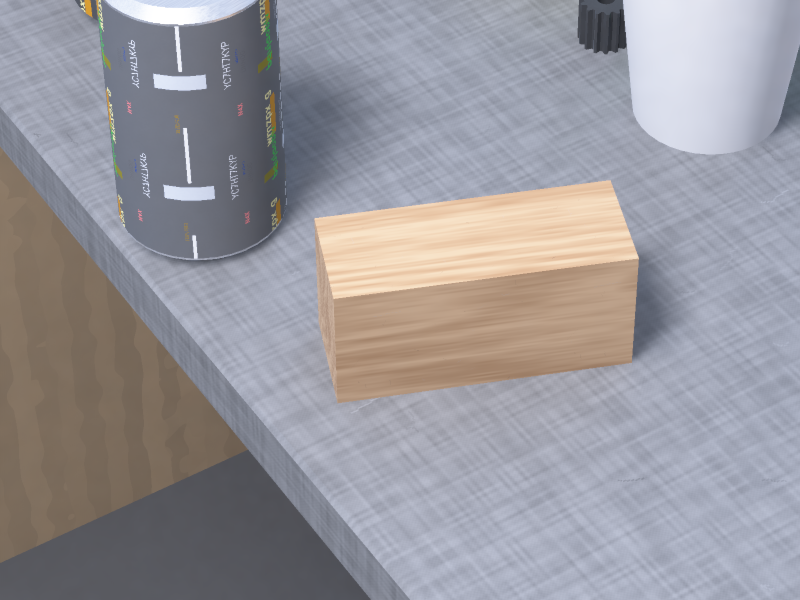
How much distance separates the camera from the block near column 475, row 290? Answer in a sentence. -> In this image, the depth of the block near column 475, row 290 is roughly 970mm.
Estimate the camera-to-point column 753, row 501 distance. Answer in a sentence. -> The estimated depth of point column 753, row 501 from the camera is 960mm.
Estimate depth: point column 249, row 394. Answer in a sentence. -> Seen from the camera, point column 249, row 394 lies at a depth of 1000mm.
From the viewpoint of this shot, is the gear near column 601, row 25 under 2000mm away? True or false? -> true
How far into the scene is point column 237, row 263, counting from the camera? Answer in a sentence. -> Point column 237, row 263 has a depth from the camera of 1052mm.
